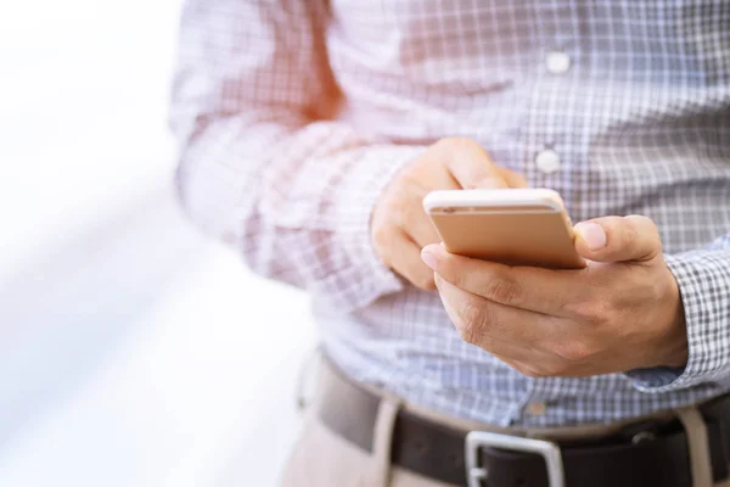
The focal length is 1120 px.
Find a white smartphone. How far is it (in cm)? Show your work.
Position in the image: (505, 227)
Endpoints: (424, 207), (572, 240)
Apparent size = √((572 - 424)² + (240 - 207)²) = 152 px
Actual size ≈ 7.4 cm
Distance from the camera = focal length × actual size / apparent size = 1120 × 7.4 / 152 = 54.5 cm
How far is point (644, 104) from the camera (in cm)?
71.1
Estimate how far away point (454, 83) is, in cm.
75.7
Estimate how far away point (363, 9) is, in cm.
78.1
